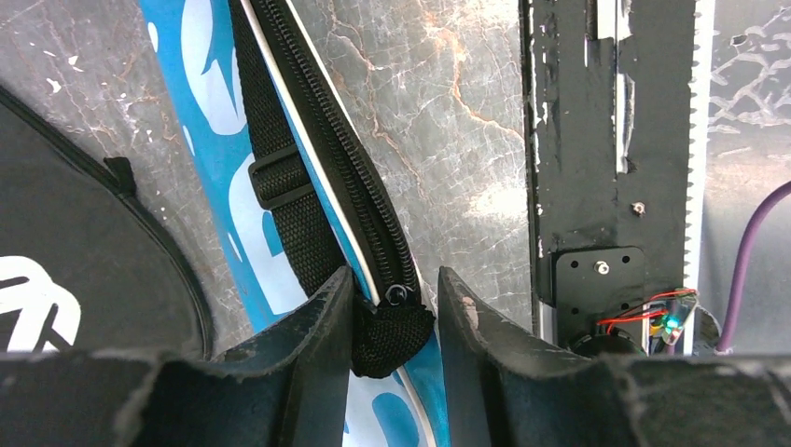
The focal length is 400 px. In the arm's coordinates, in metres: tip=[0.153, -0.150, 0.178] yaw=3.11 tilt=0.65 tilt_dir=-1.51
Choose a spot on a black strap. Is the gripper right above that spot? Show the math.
Black strap: pixel (394, 325)
Where the gripper would land: (396, 275)
Error right in the image ~ -0.001 m
Error up in the image ~ -0.013 m
Image right, in the arm's axes = (cos(yaw), sin(yaw)) = (cos(3.11), sin(3.11)) = (-1.000, 0.032)
Image up, in the arm's axes = (-sin(yaw), cos(yaw)) = (-0.032, -1.000)
Move = error right * image right + error up * image up = -0.001 * (-1.000, 0.032) + (-0.013) * (-0.032, -1.000) = (0.001, 0.013) m
New position = tip + move = (0.153, -0.150) + (0.001, 0.013) = (0.154, -0.137) m
Length of the move = sqrt(0.001**2 + 0.013**2) = 0.013 m
Lined up (within 0.02 m)? 0.013 < 0.02, so yes
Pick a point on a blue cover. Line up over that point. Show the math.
Blue cover: pixel (182, 20)
Where the gripper would land: (396, 275)
Error right in the image ~ -0.115 m
Error up in the image ~ 0.106 m
Image right, in the arm's axes = (cos(yaw), sin(yaw)) = (cos(3.11), sin(3.11)) = (-1.000, 0.032)
Image up, in the arm's axes = (-sin(yaw), cos(yaw)) = (-0.032, -1.000)
Move = error right * image right + error up * image up = -0.115 * (-1.000, 0.032) + 0.106 * (-0.032, -1.000) = (0.112, -0.110) m
New position = tip + move = (0.153, -0.150) + (0.112, -0.110) = (0.265, -0.260) m
Length of the move = sqrt(0.112**2 + (-0.110)**2) = 0.157 m
Lined up to begin with (within 0.02 m)? 0.157 >= 0.02, so no
